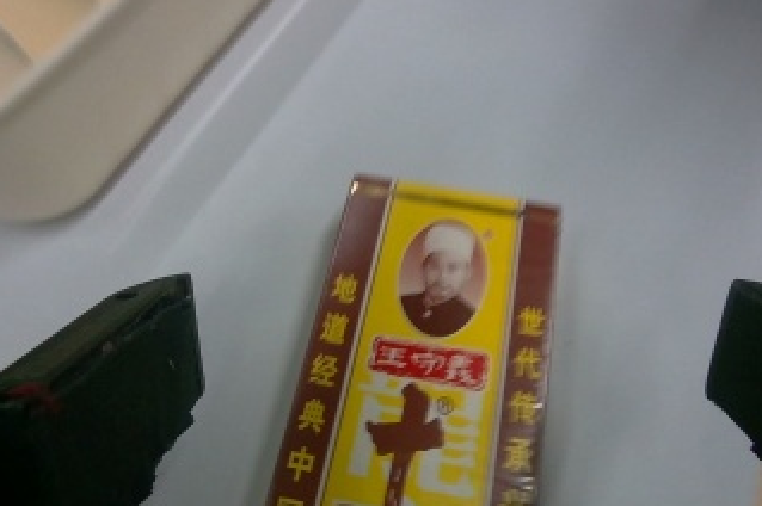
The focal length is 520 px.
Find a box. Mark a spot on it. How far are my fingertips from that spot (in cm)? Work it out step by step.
Where the fingertips would meet: pixel (452, 286), depth ≈ 11.2 cm
Box: pixel (407, 485), depth ≈ 11.4 cm
Ahead = object depth - fingertip depth = 11.4 - 11.2 = 0.2 cm
Right of the fingertips ≈ -1.0 cm
Down from the fingertips ≈ 4.4 cm
Distance = √(ahead² + right² + down²) = √(0.2² + (-1.0)² + 4.4²) = 4.5 cm
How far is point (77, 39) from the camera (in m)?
0.130
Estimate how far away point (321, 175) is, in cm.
17.5
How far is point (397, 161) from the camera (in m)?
0.178
